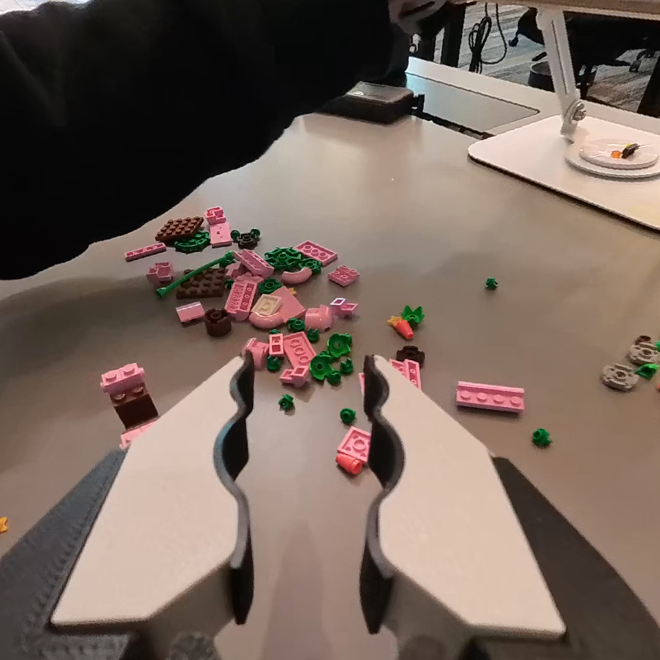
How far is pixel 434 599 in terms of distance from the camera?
6.1cm

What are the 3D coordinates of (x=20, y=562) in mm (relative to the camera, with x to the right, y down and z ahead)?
(-48, 36, 64)

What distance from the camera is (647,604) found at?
159 mm

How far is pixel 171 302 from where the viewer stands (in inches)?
12.56

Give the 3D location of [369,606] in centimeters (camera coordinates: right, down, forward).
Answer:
(1.4, 10.1, 15.3)

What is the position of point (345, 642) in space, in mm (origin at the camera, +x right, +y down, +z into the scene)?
(6, 114, 151)

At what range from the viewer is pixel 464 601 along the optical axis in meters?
0.061

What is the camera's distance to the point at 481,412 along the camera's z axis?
0.233 meters

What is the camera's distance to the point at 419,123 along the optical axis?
56.9cm

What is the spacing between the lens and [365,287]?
32.5cm

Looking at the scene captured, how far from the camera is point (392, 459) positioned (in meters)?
0.097

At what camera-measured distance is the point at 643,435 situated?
0.721 feet
